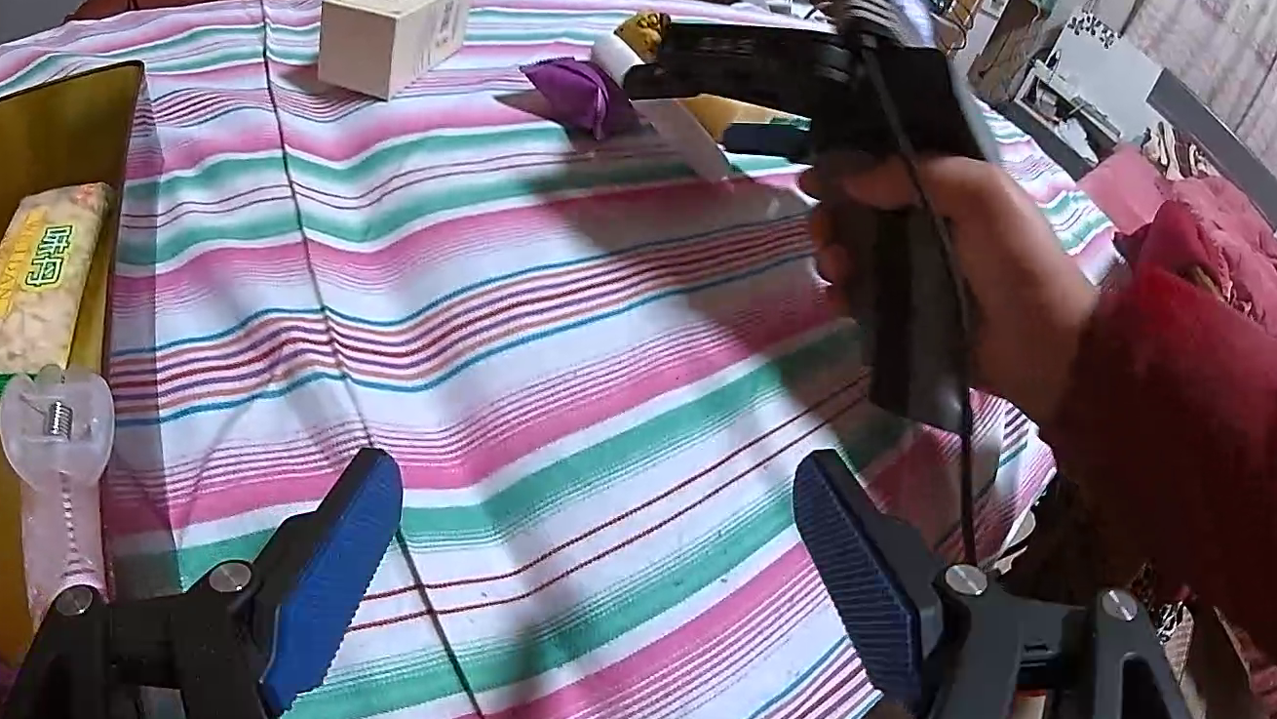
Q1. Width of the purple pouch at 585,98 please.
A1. 0.037 m.

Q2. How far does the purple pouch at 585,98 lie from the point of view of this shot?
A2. 0.316 m.

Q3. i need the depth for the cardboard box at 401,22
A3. 0.277 m.

